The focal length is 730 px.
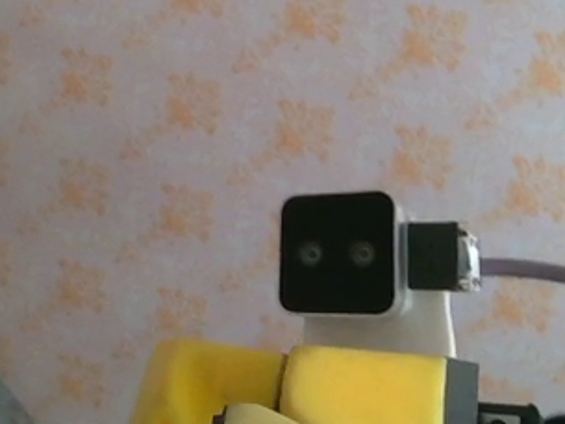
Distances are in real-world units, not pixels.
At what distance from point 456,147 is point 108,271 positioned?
1.031ft

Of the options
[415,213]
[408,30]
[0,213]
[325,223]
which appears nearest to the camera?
[325,223]

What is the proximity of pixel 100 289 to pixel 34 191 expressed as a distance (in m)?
0.107

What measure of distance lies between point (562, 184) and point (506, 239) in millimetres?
59

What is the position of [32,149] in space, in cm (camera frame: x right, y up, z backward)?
(-22.0, 5.5, -62.2)

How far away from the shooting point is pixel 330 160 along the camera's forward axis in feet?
1.950

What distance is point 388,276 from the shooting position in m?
0.228

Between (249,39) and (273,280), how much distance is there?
0.665 ft

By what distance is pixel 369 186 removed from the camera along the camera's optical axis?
0.596 meters

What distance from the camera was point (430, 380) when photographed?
158 millimetres

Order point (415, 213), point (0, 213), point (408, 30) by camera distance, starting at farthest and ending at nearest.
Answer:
point (0, 213) > point (415, 213) > point (408, 30)

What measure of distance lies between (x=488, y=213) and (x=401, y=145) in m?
0.087

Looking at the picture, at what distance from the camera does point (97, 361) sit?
669 mm

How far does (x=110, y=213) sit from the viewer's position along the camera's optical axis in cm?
62.9

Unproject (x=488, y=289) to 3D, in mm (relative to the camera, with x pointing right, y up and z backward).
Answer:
(164, -62, -609)

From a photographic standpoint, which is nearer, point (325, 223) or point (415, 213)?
point (325, 223)

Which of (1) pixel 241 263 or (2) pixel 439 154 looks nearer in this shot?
(2) pixel 439 154

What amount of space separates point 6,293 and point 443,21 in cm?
45.0

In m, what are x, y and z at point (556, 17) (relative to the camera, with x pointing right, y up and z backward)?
(0.198, 0.142, -0.546)

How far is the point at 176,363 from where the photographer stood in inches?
6.49

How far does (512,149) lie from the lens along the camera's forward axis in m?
0.575

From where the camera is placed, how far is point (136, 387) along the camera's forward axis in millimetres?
670

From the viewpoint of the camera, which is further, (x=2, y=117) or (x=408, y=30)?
(x=2, y=117)
